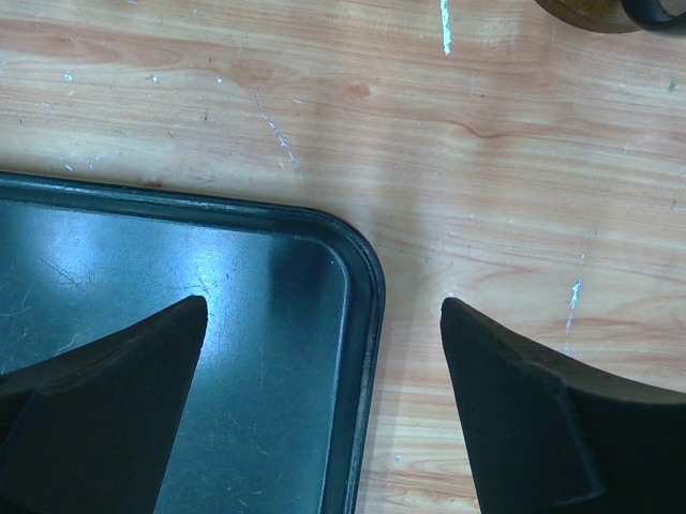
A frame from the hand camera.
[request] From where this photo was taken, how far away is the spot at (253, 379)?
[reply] 212 millimeters.
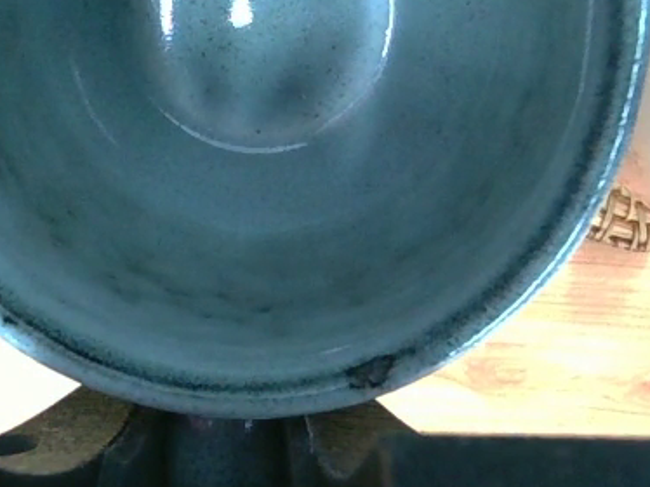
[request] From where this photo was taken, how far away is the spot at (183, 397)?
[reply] 80 millimeters.
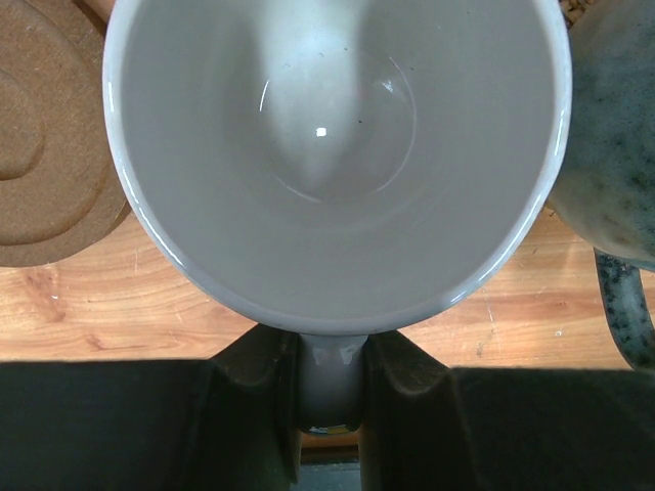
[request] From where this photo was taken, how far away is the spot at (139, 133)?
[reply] 76 millimeters.
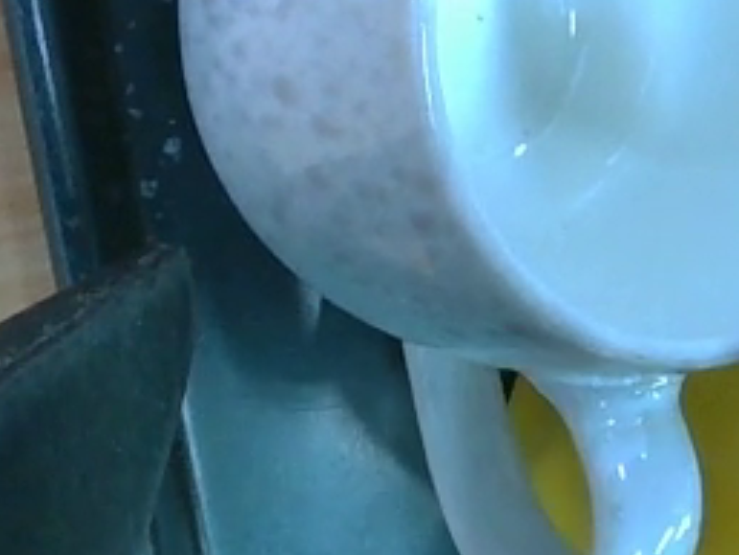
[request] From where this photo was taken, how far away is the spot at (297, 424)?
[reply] 206 millimeters.
